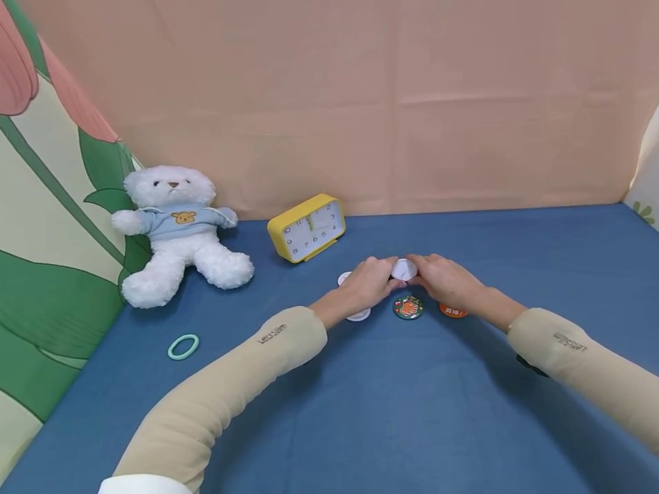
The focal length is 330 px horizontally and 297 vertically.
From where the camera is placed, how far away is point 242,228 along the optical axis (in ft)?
2.582

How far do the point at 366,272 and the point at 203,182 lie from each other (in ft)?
1.312

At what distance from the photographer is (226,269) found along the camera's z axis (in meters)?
0.581

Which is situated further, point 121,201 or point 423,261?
point 121,201

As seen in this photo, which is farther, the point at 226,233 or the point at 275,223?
the point at 226,233

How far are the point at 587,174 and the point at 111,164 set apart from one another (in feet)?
3.008

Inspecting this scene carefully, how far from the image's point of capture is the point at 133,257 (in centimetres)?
63.6

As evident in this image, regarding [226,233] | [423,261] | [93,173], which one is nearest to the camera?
[423,261]

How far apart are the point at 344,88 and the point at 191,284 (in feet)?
1.546

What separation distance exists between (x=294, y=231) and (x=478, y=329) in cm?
36.6

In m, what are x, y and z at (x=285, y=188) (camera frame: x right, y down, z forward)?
(-0.095, -0.140, 0.715)

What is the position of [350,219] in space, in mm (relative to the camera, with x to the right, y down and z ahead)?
(47, -67, 731)

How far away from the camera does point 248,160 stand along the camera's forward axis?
658 mm

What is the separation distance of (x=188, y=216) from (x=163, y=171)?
0.106 meters

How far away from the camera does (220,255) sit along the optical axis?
0.599 m

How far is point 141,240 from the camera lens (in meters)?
0.645

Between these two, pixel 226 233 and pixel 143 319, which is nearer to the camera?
pixel 143 319

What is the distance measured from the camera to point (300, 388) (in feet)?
1.481

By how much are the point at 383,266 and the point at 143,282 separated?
1.230ft

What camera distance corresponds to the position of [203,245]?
63.4 centimetres

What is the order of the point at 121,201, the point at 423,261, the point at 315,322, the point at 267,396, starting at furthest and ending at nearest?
the point at 121,201 > the point at 423,261 > the point at 267,396 > the point at 315,322

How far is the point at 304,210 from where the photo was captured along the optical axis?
0.601m

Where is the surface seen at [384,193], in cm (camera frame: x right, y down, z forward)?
(12.0, -12.8, 69.8)
